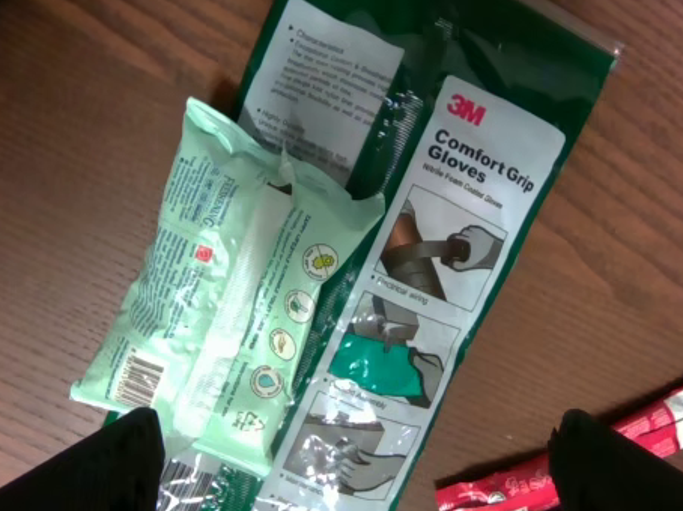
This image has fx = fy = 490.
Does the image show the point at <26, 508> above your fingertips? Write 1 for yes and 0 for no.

0.

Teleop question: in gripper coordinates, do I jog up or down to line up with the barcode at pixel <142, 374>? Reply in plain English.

It's down.

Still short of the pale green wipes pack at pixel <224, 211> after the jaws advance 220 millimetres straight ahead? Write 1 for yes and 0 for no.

0

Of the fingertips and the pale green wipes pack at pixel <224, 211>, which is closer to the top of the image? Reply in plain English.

The pale green wipes pack at pixel <224, 211> is nearer the top of the image than the fingertips.

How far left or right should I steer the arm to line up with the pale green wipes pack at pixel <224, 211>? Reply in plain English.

Should be 45 millimetres left.

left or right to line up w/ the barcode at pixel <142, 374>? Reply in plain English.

The barcode at pixel <142, 374>? left.

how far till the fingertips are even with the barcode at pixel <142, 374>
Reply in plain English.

Around 74 millimetres to go.

